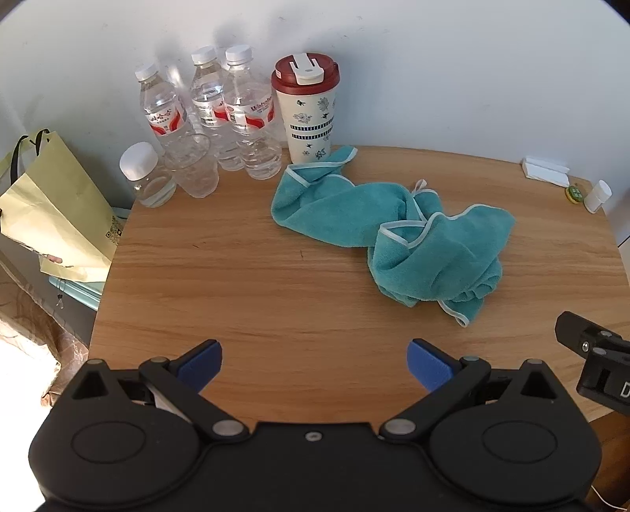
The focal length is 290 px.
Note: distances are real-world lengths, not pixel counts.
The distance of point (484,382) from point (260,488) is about 75 mm.
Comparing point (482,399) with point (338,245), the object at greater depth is point (338,245).
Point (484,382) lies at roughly 78 mm from the camera.
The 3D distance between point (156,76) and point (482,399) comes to 499 mm.
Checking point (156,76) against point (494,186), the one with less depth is point (156,76).
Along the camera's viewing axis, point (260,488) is 40 mm out.
